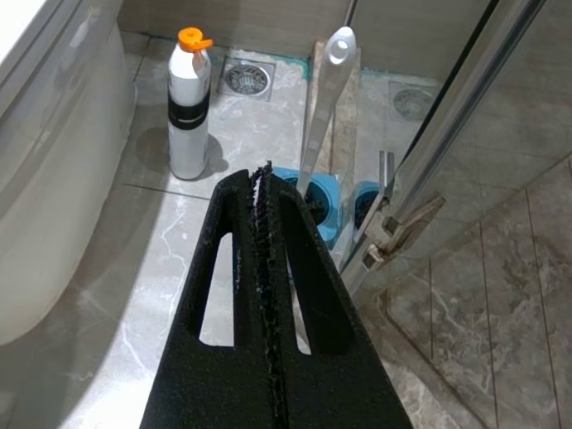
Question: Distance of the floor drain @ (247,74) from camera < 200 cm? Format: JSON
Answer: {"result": true}

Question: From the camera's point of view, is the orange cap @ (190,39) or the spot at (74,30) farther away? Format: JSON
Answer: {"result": "orange cap @ (190,39)"}

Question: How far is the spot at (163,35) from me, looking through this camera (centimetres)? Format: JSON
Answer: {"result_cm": 94.8}

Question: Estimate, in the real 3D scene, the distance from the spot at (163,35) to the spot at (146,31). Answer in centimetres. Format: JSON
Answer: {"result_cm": 3.1}

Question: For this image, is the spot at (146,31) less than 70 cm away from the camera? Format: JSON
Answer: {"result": false}

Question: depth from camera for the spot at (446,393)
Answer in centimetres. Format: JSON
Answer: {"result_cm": 66.1}

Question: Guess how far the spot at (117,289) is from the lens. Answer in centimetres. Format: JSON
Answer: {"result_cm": 68.0}

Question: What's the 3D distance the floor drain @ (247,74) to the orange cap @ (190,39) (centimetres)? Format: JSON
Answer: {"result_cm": 33.6}

